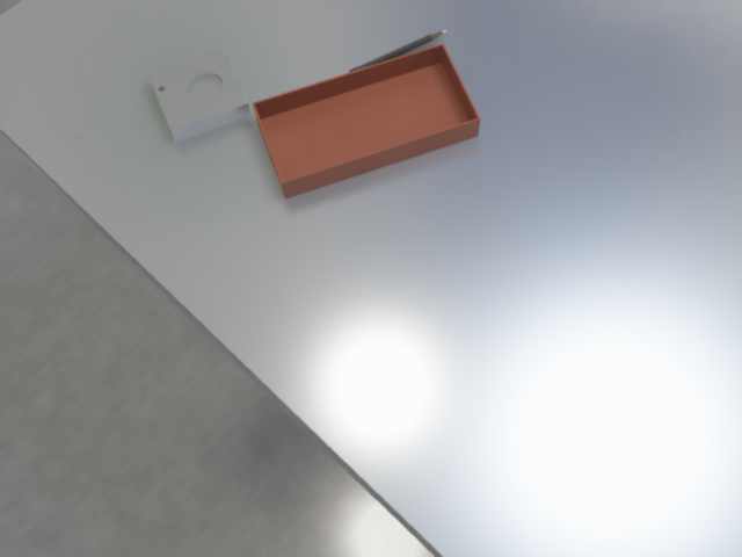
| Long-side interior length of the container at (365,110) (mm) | 210 |
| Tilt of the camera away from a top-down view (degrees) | 24 |
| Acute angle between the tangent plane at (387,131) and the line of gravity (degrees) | 90 |
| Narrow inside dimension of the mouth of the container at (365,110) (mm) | 99 |
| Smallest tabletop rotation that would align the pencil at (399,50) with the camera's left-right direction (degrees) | 28 |
